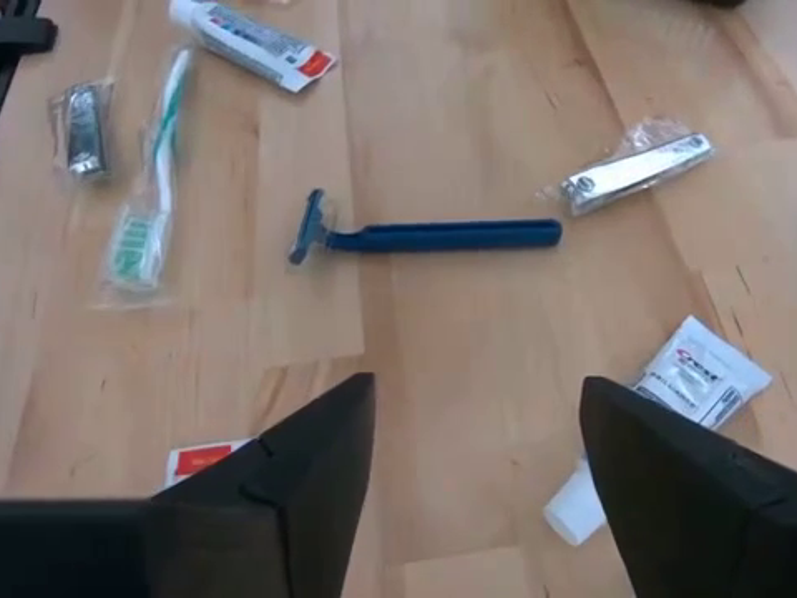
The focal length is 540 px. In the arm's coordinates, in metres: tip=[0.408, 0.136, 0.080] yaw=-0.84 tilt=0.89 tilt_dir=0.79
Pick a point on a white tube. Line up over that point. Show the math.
White tube: pixel (274, 55)
Where the gripper would land: (489, 486)
Error right in the picture ≈ -0.107 m
Error up in the picture ≈ 0.226 m
Picture right, in the arm's axes = (cos(yaw), sin(yaw)) = (cos(-0.84), sin(-0.84)) = (0.667, -0.745)
Picture up, in the arm's axes = (-sin(yaw), cos(yaw)) = (0.745, 0.667)
Move = error right · picture right + error up · picture up = -0.107 · (0.667, -0.745) + 0.226 · (0.745, 0.667) = (0.097, 0.230) m
Goal = tip + move = (0.408, 0.136) + (0.097, 0.230) = (0.505, 0.366) m
Length of the move = √(0.097² + 0.230²) = 0.250 m
Lined up before moving (within 0.02 m)? 0.250 ≥ 0.02, so no
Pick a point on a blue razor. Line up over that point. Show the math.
Blue razor: pixel (482, 235)
Where the gripper would land: (489, 486)
Error right in the picture ≈ 0.002 m
Error up in the picture ≈ 0.102 m
Picture right, in the arm's axes = (cos(yaw), sin(yaw)) = (cos(-0.84), sin(-0.84)) = (0.667, -0.745)
Picture up, in the arm's axes = (-sin(yaw), cos(yaw)) = (0.745, 0.667)
Move = error right · picture right + error up · picture up = 0.002 · (0.667, -0.745) + 0.102 · (0.745, 0.667) = (0.077, 0.067) m
Goal = tip + move = (0.408, 0.136) + (0.077, 0.067) = (0.485, 0.203) m
Length of the move = √(0.077² + 0.067²) = 0.102 m
Lined up before moving (within 0.02 m)? 0.102 ≥ 0.02, so no
